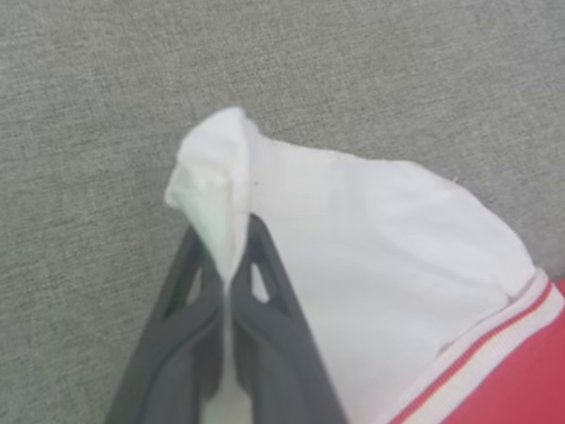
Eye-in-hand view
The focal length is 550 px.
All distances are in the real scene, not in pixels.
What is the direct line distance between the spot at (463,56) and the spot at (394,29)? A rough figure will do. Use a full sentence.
Measured in 3D, the distance from the spot at (463,56) to the spot at (394,29) is 31 mm.
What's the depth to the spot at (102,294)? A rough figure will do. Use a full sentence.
The spot at (102,294) appears at a camera distance of 162 mm.
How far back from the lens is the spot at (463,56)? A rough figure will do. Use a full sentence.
Looking through the camera, the spot at (463,56) is about 225 mm away.
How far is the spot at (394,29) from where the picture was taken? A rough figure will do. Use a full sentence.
Measured from the camera, the spot at (394,29) is 219 mm away.
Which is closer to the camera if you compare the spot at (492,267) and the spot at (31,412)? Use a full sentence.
Checking the spot at (492,267) against the spot at (31,412), the one with less depth is the spot at (31,412).
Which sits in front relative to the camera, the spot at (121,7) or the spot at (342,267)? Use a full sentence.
Between the spot at (121,7) and the spot at (342,267), the one more in the foreground is the spot at (342,267).
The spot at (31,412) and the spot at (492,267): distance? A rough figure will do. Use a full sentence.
The actual distance between the spot at (31,412) and the spot at (492,267) is close to 143 mm.
